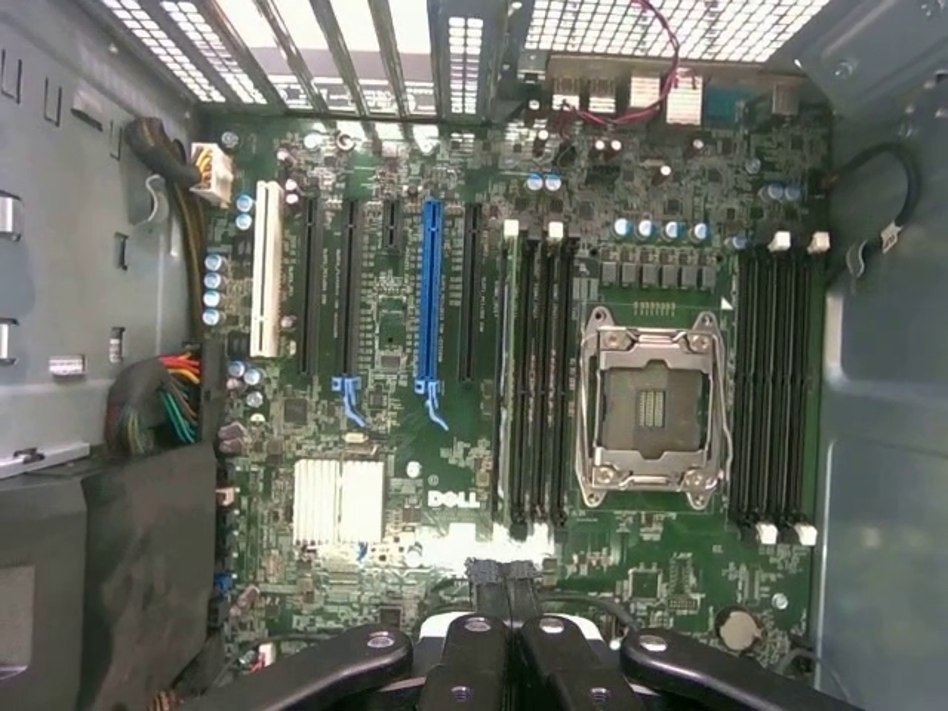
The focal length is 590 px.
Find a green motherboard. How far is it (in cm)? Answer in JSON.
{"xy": [419, 408], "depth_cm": 30.1}
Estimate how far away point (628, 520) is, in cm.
30.4
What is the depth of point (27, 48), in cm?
18.2
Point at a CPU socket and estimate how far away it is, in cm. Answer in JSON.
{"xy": [653, 433], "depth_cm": 30.2}
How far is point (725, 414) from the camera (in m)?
0.30
